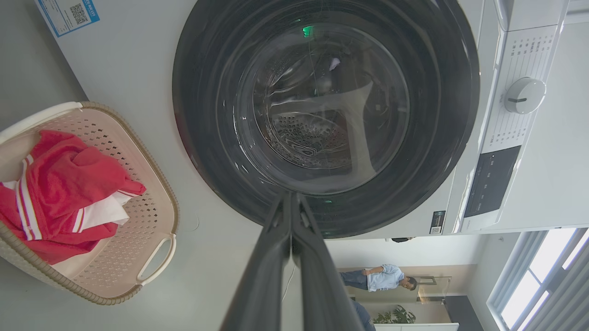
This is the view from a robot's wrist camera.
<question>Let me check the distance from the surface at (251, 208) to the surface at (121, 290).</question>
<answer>roughly 212 mm</answer>
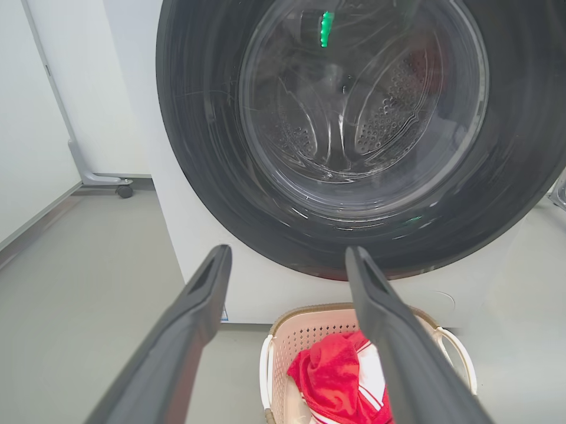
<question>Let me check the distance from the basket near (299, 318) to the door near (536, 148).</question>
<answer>roughly 367 mm</answer>
